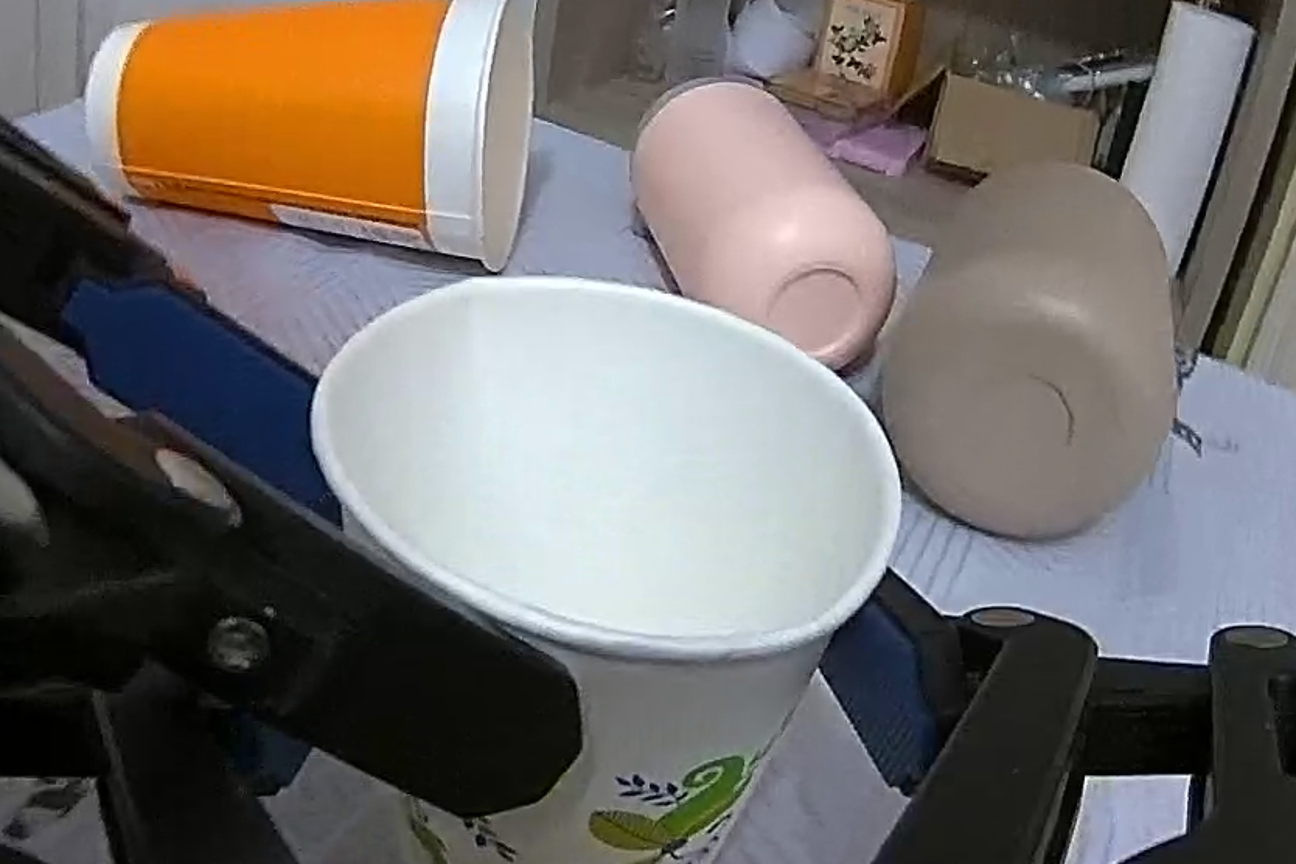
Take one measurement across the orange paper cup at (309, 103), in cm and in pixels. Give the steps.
Actual size ≈ 7.3 cm
Edges: (301, 5), (320, 233)
Size in the image = √((320 - 301)² + (233 - 5)²) = 229 px
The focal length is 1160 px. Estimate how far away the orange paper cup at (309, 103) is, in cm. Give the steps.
Depth = focal length × actual size / size in the image = 1160 × 7.3 / 229 = 37.0 cm
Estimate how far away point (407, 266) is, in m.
0.37
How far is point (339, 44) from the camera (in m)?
0.34
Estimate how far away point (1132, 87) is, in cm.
74.1
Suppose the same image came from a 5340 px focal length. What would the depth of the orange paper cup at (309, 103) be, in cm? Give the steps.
Depth = focal length × actual size / size in the image = 5340 × 7.3 / 229 = 170.2 cm
